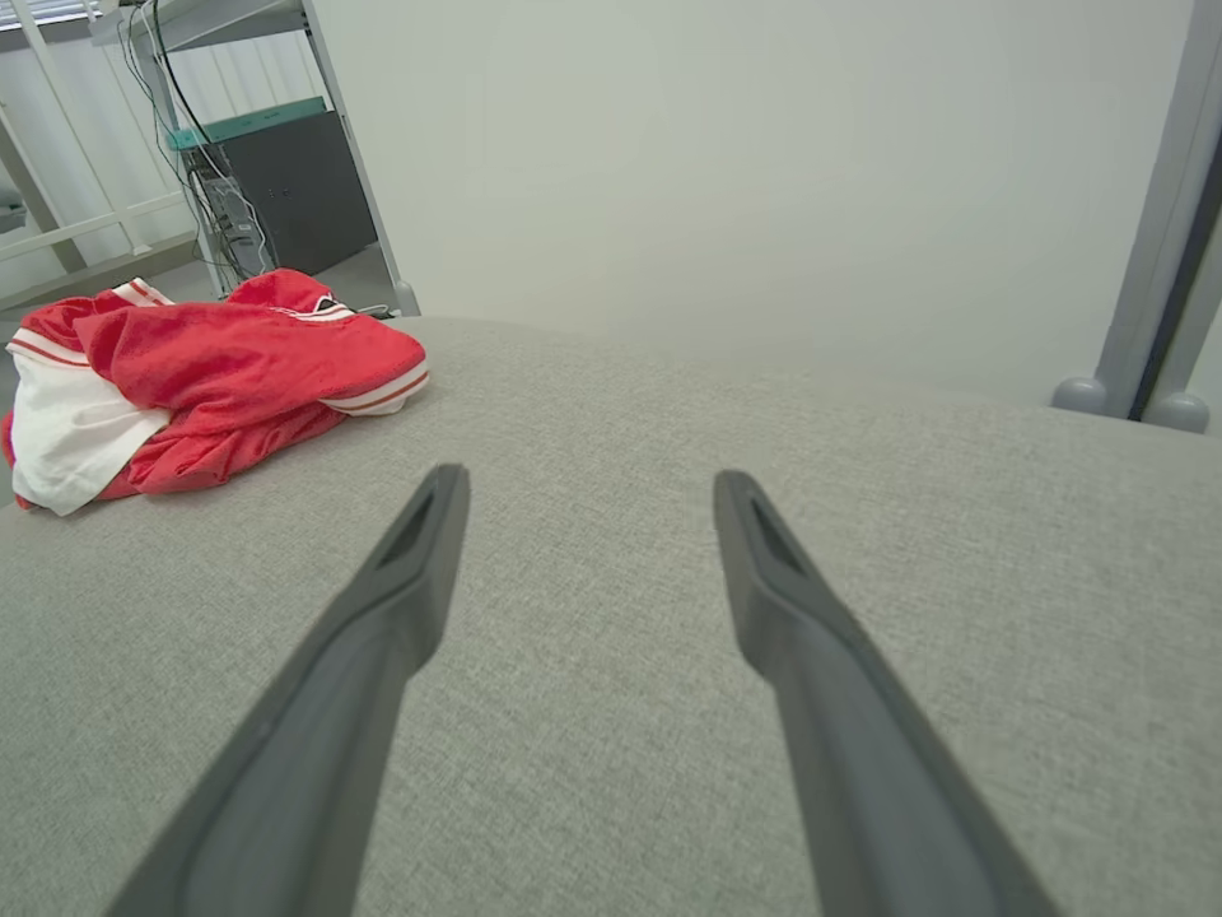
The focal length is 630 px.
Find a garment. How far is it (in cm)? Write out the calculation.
Location: (173, 390)
Endpoints: (10, 414), (410, 337)
Apparent size = √((410 - 10)² + (414 - 337)²) = 407 px
True size ≈ 23.9 cm
Distance = focal length · true size / apparent size = 630 · 23.9 / 407 = 37.0 cm
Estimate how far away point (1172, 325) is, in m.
0.49
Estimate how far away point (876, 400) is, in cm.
34.1
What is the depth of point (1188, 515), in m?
0.23
